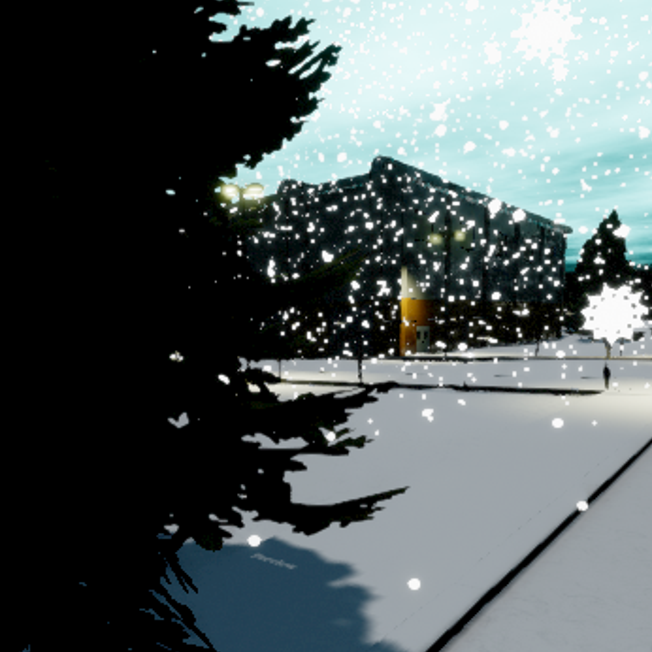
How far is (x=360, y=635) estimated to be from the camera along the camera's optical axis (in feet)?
16.5

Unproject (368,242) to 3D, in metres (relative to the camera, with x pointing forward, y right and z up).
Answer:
(57.02, 3.45, 6.97)

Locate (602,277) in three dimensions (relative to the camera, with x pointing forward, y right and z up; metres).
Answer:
(83.21, 34.19, 5.05)

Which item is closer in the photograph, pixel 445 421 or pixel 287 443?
pixel 287 443

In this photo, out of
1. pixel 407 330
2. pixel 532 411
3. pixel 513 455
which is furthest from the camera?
pixel 407 330

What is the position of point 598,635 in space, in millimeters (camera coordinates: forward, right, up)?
(5423, 2471, -2846)

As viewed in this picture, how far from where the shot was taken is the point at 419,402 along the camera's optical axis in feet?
75.0

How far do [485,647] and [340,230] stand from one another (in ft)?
179

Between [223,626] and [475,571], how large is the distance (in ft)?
9.46

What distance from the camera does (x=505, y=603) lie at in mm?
6035

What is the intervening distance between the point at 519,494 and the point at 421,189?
51494mm

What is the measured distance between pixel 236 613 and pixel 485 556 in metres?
3.06

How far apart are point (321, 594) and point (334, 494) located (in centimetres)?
436

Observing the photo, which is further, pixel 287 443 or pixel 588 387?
pixel 588 387

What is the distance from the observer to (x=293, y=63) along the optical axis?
4.37 metres

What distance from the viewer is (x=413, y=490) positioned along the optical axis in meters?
9.89

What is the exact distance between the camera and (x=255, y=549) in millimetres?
7129

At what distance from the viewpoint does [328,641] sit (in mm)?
4890

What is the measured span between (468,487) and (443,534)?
2520mm

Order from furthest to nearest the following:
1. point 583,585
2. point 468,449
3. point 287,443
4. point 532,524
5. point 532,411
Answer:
point 532,411 > point 287,443 > point 468,449 > point 532,524 > point 583,585

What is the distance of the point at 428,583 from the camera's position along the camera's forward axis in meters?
6.18

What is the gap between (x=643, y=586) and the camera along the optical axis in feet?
21.4

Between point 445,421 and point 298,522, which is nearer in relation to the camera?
point 298,522
